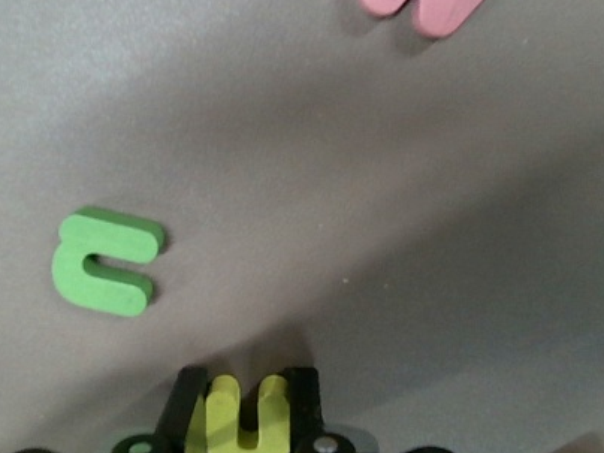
The z-distance from the camera to point (168, 395) is sixteen centimetres.
In the comparison between point (316, 71) and point (84, 419), the closer to the camera is point (316, 71).
The camera is separated from the green letter near (74, 268) by fourteen centimetres.
Looking through the camera, point (90, 114) is about fourteen centimetres away.
Of point (260, 358) and point (105, 3), the one nearer the lens is point (105, 3).
The camera is separated from point (66, 271) by fourteen centimetres.
The vector from point (105, 3) to the green letter near (74, 268) has a length of six centimetres.
